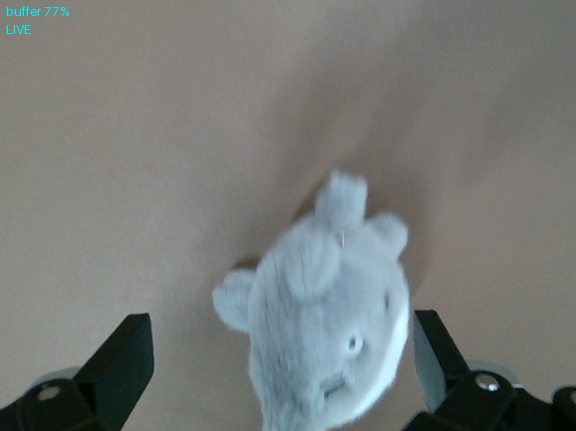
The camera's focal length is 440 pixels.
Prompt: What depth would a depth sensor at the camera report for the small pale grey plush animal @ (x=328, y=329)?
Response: 0.175 metres

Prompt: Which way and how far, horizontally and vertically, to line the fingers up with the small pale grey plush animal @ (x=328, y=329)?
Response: right by 0.017 metres and down by 0.009 metres

